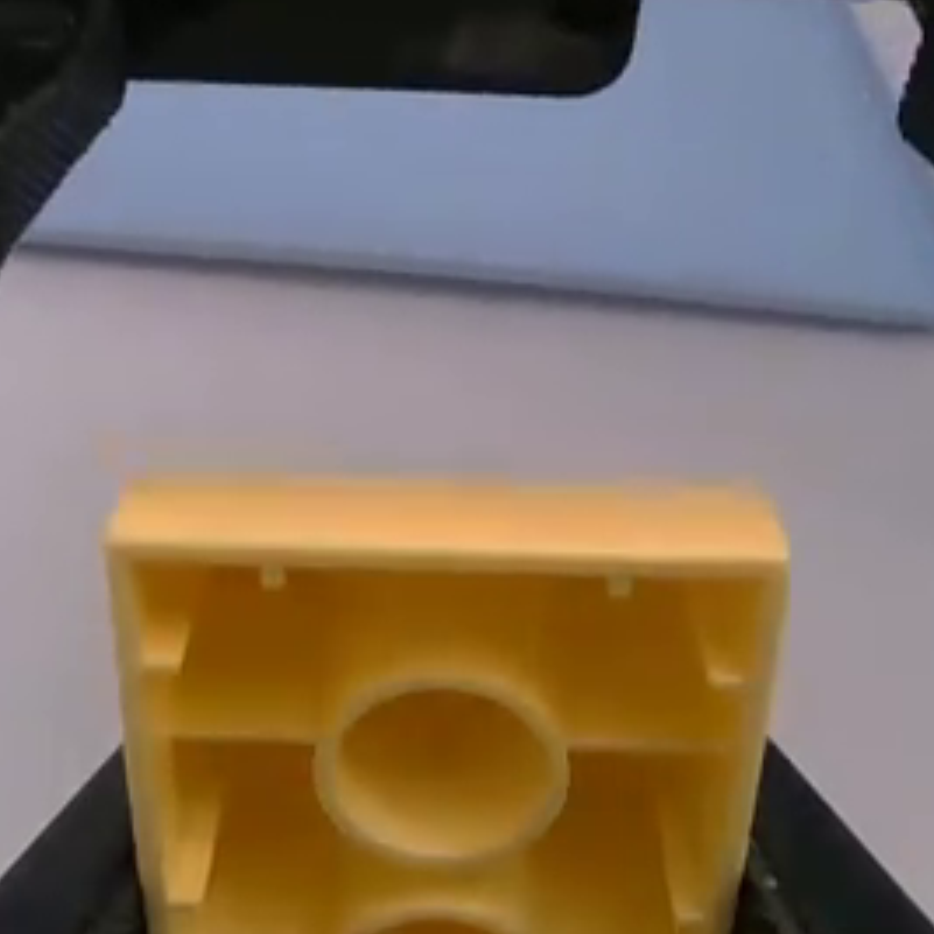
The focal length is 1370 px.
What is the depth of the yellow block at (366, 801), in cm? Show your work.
Actual size ≈ 3.3 cm
Endpoints: (134, 801), (750, 801)
Size in the image = 750 - 134 = 616 px
Depth = focal length × actual size / size in the image = 1370 × 3.3 / 616 = 7.3 cm
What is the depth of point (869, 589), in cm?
39.7
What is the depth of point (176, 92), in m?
0.55
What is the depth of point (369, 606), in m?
0.07
